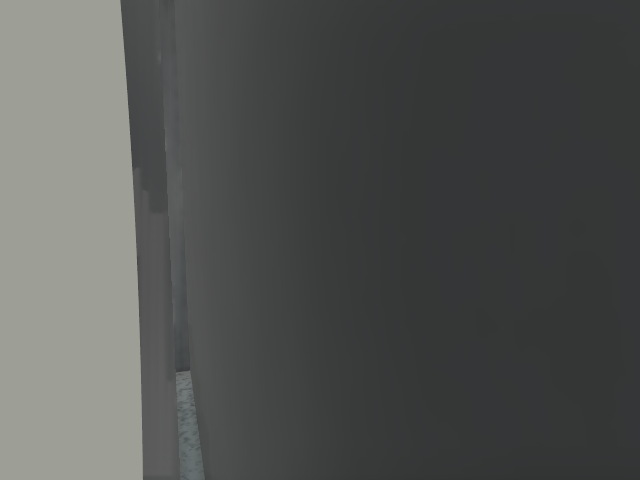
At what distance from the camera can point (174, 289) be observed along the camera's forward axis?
2994 mm

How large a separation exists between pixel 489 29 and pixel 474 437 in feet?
0.452

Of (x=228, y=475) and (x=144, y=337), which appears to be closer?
(x=144, y=337)

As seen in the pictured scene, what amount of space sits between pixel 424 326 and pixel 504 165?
7.6 centimetres

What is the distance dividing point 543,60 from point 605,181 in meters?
0.039

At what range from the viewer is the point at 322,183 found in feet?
0.938

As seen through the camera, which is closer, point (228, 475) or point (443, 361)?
point (443, 361)

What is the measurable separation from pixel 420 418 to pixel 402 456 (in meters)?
0.030

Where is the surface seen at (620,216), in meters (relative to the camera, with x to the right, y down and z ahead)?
(0.070, -0.005, 0.098)

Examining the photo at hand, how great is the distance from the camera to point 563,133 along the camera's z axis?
11.1 centimetres

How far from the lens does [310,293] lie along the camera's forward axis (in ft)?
1.054

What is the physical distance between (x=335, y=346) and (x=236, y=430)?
584mm

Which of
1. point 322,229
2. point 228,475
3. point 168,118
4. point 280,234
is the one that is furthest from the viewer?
point 168,118

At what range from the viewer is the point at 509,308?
13.2cm

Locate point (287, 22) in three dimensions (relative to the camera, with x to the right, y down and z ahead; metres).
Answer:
(-0.027, -0.178, 0.348)

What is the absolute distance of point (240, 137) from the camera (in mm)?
589

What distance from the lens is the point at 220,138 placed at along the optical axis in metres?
0.802

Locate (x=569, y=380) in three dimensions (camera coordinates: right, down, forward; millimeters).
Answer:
(66, 37, 113)

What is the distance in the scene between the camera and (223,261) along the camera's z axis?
84.3cm

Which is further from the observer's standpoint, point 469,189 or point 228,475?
point 228,475

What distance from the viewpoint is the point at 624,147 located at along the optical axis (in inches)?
3.81

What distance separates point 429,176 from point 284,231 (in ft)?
0.756

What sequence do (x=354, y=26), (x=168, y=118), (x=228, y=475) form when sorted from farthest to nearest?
(x=168, y=118)
(x=228, y=475)
(x=354, y=26)
